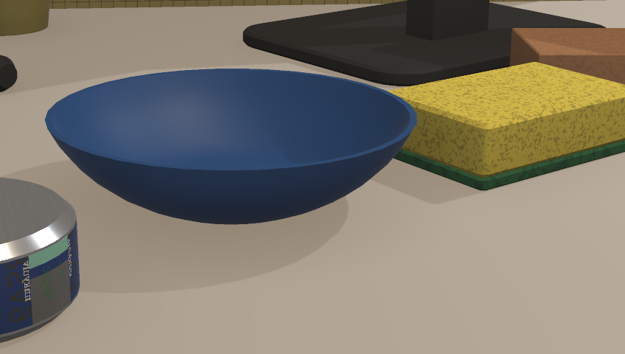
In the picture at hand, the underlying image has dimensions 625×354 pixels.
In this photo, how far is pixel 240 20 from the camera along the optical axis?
0.930 m

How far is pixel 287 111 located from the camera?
612 mm

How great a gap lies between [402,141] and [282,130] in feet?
0.341

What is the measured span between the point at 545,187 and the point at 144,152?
0.188 m

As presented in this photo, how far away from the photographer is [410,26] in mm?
837

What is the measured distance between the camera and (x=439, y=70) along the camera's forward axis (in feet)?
2.477

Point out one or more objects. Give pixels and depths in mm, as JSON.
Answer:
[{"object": "bowl", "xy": [231, 137], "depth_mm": 607}, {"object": "sponge", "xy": [512, 124], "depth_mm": 568}]

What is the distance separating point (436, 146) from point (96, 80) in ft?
0.839

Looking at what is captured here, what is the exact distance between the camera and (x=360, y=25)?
0.869 metres

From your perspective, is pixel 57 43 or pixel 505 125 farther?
pixel 57 43

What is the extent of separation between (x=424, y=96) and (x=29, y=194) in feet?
0.730

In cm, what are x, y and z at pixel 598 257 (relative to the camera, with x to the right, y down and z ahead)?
(11.4, 3.2, 49.6)

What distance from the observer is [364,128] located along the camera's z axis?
583 mm

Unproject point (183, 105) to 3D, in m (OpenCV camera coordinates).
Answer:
(-0.063, -0.035, 0.611)

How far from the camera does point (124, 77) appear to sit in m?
0.761

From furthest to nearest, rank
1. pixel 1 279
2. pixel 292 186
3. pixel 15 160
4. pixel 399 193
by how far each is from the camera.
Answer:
pixel 15 160, pixel 399 193, pixel 292 186, pixel 1 279

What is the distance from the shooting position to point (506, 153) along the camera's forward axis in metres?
0.571

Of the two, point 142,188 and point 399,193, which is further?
point 399,193
